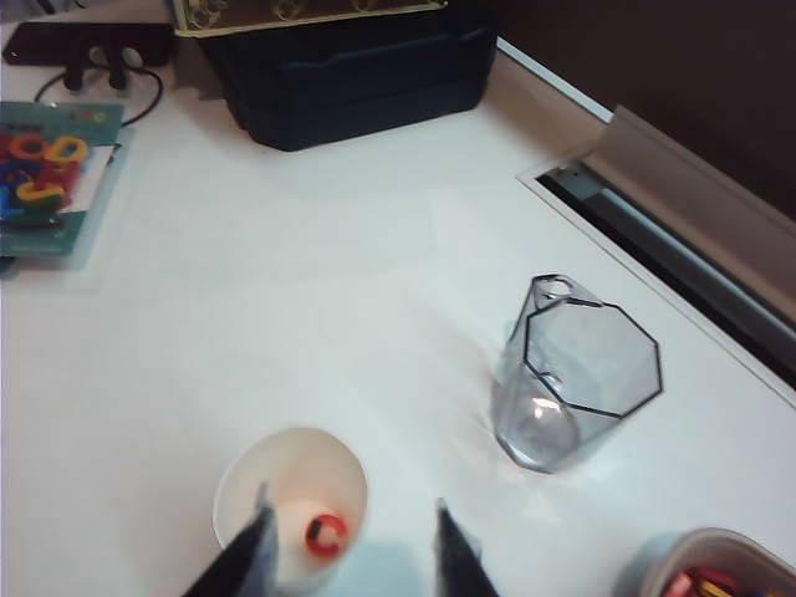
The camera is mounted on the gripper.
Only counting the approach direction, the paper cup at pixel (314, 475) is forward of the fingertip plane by 158 mm.
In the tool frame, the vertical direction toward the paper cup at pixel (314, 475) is down.
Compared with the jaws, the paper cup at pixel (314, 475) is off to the left.
